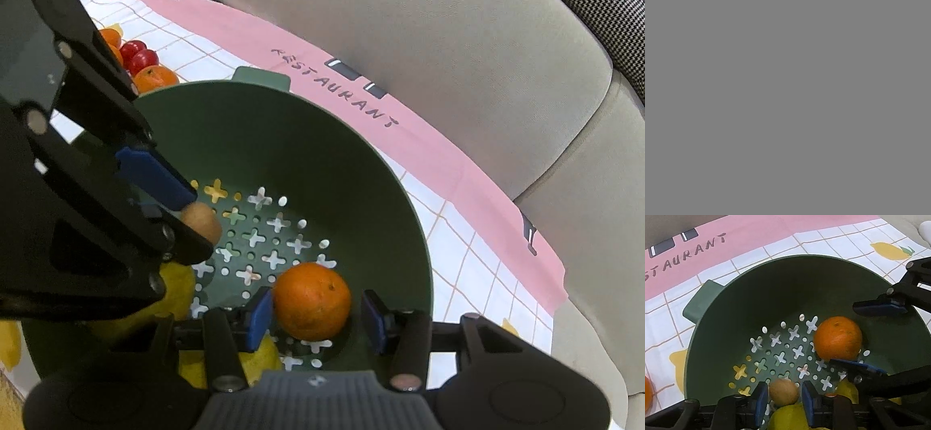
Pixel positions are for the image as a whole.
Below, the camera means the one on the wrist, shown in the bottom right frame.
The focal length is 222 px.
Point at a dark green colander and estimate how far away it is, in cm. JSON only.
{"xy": [784, 260], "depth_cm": 16.9}
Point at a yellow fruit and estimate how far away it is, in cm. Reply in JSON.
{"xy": [789, 422], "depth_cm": 14.8}
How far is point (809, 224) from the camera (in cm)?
32.6
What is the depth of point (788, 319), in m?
0.230
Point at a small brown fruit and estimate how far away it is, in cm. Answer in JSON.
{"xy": [784, 392], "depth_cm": 15.3}
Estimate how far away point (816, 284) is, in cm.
20.0
